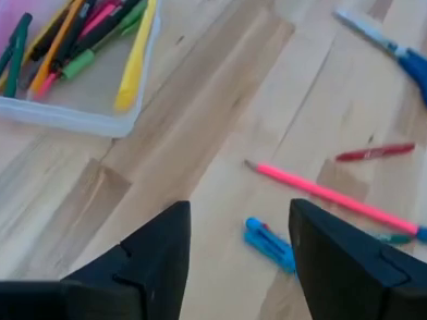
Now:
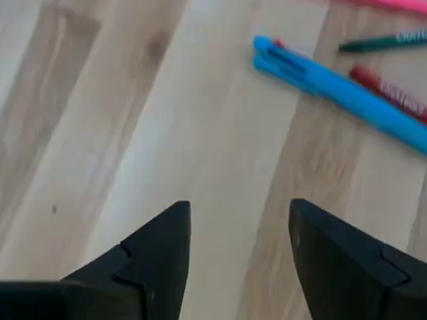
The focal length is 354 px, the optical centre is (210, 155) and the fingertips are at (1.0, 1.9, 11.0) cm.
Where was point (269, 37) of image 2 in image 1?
[259, 220]
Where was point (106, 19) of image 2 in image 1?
[136, 180]
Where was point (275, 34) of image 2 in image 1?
[263, 218]
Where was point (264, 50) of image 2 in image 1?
[253, 229]
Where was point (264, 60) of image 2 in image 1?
[252, 237]
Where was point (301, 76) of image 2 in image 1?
[280, 255]
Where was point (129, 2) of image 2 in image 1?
[156, 171]
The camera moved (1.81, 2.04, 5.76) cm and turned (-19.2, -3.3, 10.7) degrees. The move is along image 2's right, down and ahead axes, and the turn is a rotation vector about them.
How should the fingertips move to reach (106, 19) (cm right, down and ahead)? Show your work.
In image 1: (136, 180)
Lens distortion: small
Without the rotation = (136, 180) rotated by (19.2, 3.3, -10.7) degrees = (150, 72)
Shift in y = 72 − 19 = 53 px
Pixels from centre = 72 − 155 = -83 px
Depth = (focal length × move down − pixels from centre × move ahead) / shift = (354 × 2.04 − (-83) × 5.76) / 53 = (722.16 − (-478.08)) / 53 = 1200.24 / 53 = 22.6 cm
Right of the camera = (x − centre x) × depth / focal length = (106 − 210) × 22.6 / 354 = -6.6 cm
Down from the camera = (y − centre y) × depth / focal length = (19 − 155) × 22.6 / 354 = -8.7 cm
From the fingertips = (right, down, depth) − fingertips = (-6.6, -8.7, 22.6) − (1.0, 1.9, 11.0) = (-7.6, -10.6, 11.6) cm
Would the fingertips close on that exact spot? no
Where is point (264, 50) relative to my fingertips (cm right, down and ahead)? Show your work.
In image 1: (253, 229)
Lens distortion: small
Without the rotation = (253, 229) rotated by (19.2, 3.3, -10.7) degrees = (275, 99)
Shift in y = 99 − 50 = 49 px
Pixels from centre = 99 − 155 = -56 px
Depth = (focal length × move down − pixels from centre × move ahead) / shift = (354 × 2.04 − (-56) × 5.76) / 49 = (722.16 − (-322.56)) / 49 = 1044.72 / 49 = 21.3 cm
Right of the camera = (x − centre x) × depth / focal length = (264 − 210) × 21.3 / 354 = 3.2 cm
Down from the camera = (y − centre y) × depth / focal length = (50 − 155) × 21.3 / 354 = -6.3 cm
From the fingertips = (right, down, depth) − fingertips = (3.2, -6.3, 21.3) − (1.0, 1.9, 11.0) = (2.2, -8.2, 10.3) cm
Would the fingertips close on that exact spot? no
